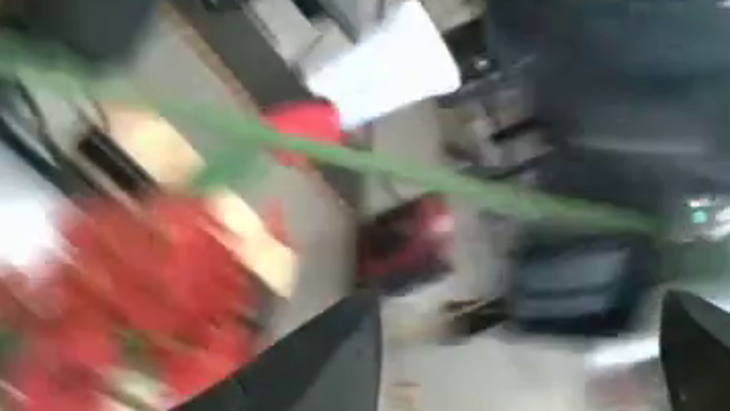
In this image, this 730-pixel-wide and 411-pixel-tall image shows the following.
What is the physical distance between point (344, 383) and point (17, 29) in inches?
21.92

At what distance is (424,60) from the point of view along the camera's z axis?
294.1 cm

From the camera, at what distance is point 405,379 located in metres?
2.962

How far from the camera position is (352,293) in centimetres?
280.1

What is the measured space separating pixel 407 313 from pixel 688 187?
3056mm

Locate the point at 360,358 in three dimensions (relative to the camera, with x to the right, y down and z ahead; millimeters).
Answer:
(0, 20, 87)

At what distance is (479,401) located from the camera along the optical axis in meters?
3.616

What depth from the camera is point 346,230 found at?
2.938m

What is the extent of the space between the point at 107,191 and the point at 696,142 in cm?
55.2

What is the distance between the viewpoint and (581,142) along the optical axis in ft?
0.679

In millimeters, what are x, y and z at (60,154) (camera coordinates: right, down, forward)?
(-259, -44, 611)

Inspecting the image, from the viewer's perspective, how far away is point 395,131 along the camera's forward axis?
386.2cm

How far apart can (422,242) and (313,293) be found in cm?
50.3

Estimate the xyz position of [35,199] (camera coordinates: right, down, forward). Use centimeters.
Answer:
(-27.0, -0.5, 59.1)

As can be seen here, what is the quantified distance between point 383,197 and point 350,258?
1.922 ft

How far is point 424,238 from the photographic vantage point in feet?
9.036

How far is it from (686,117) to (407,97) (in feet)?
9.523

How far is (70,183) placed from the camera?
61.5cm
